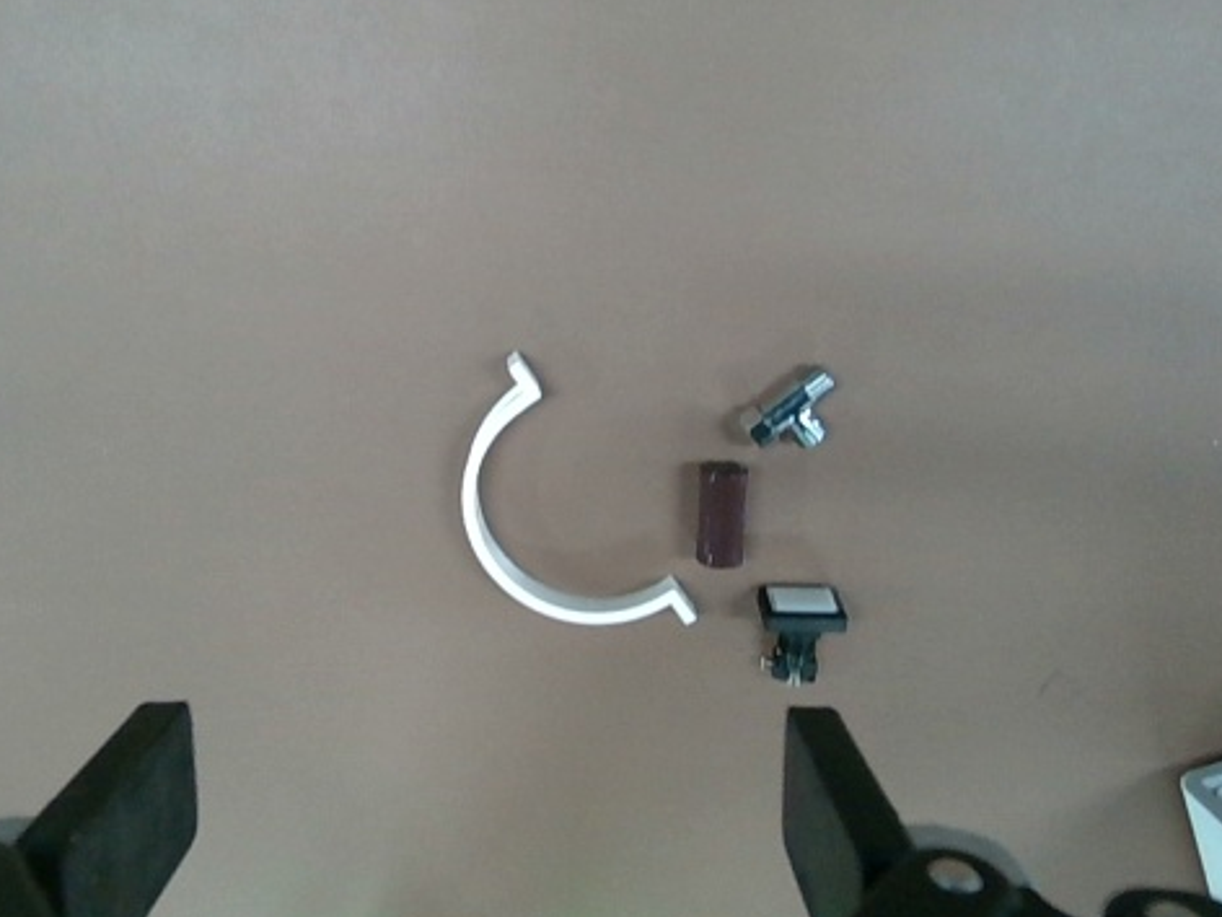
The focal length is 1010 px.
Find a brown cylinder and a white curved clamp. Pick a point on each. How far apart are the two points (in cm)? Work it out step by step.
Brown cylinder: at (718, 547), depth ≈ 60.9 cm
White curved clamp: at (529, 591), depth ≈ 62.8 cm
Gap in the image plane ≈ 11.9 cm
Depth gap = 62.8 − 60.9 = 1.9 cm
Straight-line distance = √(gap in the image plane² + depth gap²) = √(11.9² + 1.9²) = 12.1 cm
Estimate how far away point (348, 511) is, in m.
0.636
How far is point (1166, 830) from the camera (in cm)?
67.7
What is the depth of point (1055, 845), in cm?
68.2
